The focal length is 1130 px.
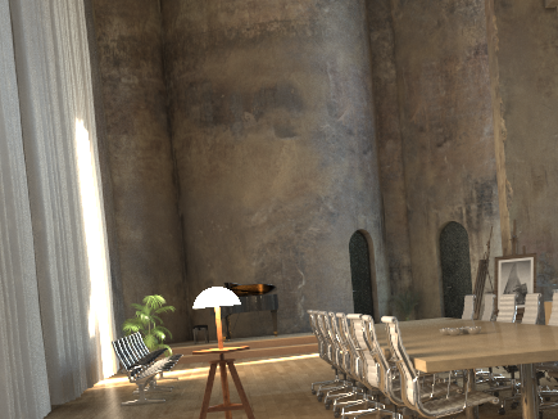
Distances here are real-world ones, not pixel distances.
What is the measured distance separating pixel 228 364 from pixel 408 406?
74.4 inches

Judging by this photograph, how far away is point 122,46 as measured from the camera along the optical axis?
26.9m

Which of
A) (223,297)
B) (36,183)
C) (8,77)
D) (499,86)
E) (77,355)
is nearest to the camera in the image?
(223,297)

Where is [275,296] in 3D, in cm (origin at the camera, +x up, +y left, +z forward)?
(-190, 8, 2479)

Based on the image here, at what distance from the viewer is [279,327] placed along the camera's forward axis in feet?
85.2

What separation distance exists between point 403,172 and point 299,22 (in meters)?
4.55

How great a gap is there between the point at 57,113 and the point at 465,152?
12.6m

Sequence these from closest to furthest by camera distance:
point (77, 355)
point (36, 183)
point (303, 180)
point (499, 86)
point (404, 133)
point (36, 183)
point (77, 355)
point (499, 86)
point (303, 180)
point (404, 133)

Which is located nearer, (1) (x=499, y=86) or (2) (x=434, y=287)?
(1) (x=499, y=86)

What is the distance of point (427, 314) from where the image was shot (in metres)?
27.5

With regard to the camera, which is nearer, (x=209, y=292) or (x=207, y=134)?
(x=209, y=292)

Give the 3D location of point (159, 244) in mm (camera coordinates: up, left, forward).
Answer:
(-845, 2830, 26900)

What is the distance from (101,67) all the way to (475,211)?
921 cm

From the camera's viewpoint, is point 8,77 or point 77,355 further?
point 77,355

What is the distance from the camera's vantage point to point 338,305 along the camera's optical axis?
26245 millimetres

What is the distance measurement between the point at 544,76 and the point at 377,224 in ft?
26.9

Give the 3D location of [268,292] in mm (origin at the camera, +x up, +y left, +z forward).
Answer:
(-1852, 230, 25290)

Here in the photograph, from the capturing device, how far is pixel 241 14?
2654 cm

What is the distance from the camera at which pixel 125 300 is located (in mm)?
26080

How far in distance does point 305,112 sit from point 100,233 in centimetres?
745

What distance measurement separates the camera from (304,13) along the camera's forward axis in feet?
87.5

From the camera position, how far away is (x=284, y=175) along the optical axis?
86.0ft

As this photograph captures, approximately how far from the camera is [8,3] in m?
13.8
